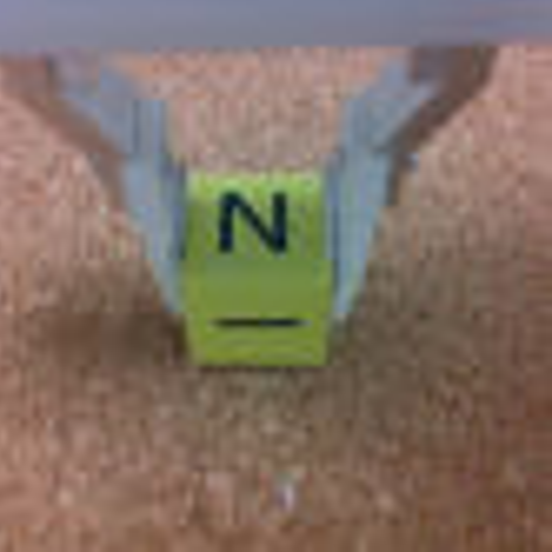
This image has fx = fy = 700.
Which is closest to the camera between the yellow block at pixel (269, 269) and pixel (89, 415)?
Pretty sure it's the yellow block at pixel (269, 269).

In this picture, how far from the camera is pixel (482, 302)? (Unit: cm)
I'd say 21.6 cm.

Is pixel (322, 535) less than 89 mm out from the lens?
No.

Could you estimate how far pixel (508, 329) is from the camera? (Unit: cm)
I'd say 21.0 cm.

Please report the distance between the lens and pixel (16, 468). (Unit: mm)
Roughly 188 mm.

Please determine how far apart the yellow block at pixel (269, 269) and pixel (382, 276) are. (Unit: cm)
I get 6.7 cm.

